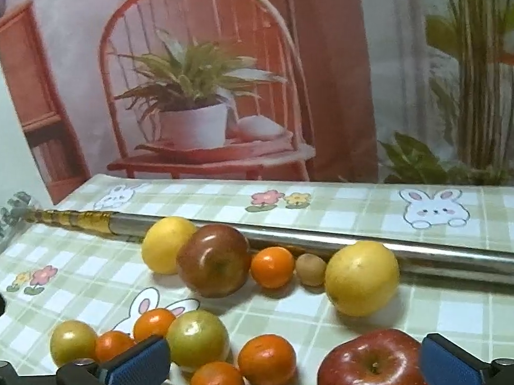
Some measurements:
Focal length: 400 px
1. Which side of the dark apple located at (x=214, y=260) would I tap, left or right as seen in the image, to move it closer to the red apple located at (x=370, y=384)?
left
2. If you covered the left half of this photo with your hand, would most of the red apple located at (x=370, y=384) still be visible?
yes
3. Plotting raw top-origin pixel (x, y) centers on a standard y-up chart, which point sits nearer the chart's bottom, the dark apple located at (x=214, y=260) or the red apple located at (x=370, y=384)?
the dark apple
